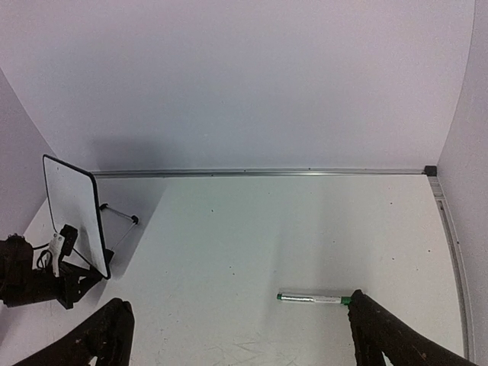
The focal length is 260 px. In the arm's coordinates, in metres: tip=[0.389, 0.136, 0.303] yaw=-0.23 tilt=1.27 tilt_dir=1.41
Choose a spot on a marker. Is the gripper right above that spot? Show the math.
Marker: at (295, 297)
Going straight down, the gripper lands: below the image
Offset right in the image ≈ 0.022 m
Offset up in the image ≈ 0.117 m
Image right, in the arm's axes = (cos(yaw), sin(yaw)) = (cos(-0.23), sin(-0.23)) = (0.974, -0.228)
Image up, in the arm's axes = (-sin(yaw), cos(yaw)) = (0.228, 0.974)
Move = offset right × image right + offset up × image up = 0.022 × (0.974, -0.228) + 0.117 × (0.228, 0.974) = (0.048, 0.109) m
Target = tip + move = (0.389, 0.136) + (0.048, 0.109) = (0.437, 0.245) m
Length of the move = √(0.048² + 0.109²) = 0.119 m
Lined up (within 0.02 m)? 0.119 ≥ 0.02, so no
